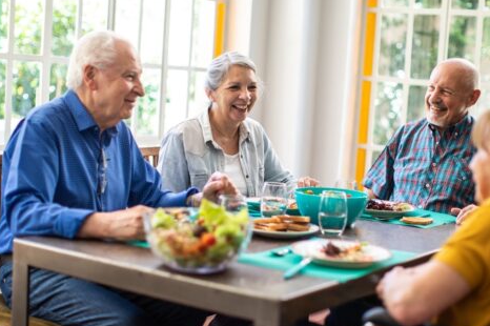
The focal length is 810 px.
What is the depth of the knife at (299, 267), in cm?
184.6
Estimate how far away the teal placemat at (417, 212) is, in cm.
278.1
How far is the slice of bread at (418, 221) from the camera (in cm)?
264.8
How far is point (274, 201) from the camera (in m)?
2.473
